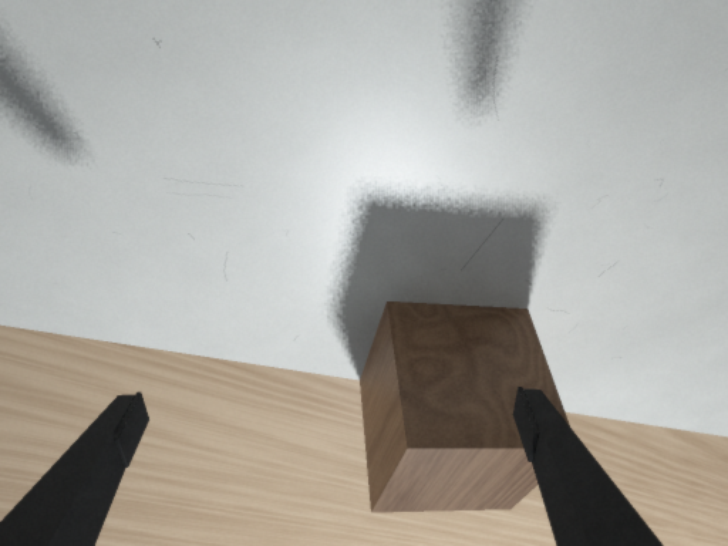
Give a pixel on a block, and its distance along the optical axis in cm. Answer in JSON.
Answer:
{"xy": [450, 407], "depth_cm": 18.2}

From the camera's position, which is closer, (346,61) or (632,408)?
(346,61)

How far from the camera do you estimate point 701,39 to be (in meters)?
0.138

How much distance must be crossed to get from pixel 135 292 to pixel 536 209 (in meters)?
0.143

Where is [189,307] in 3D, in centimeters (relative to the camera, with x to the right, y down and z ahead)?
(-6.6, 1.3, 20.2)

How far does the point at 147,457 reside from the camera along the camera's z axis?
297 mm

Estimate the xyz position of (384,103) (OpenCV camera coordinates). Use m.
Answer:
(0.006, -0.046, 0.145)

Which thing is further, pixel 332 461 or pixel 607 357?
pixel 332 461

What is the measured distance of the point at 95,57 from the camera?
0.129m

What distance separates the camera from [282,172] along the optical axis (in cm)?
15.9

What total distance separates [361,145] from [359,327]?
89 millimetres

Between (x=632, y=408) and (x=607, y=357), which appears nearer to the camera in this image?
(x=607, y=357)

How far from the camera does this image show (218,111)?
5.61 inches

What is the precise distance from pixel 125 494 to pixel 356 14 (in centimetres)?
32.1

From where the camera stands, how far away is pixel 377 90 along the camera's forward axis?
142mm

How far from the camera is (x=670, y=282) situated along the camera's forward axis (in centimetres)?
21.5

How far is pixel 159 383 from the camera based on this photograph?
24.2cm

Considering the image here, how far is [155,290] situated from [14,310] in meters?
0.052
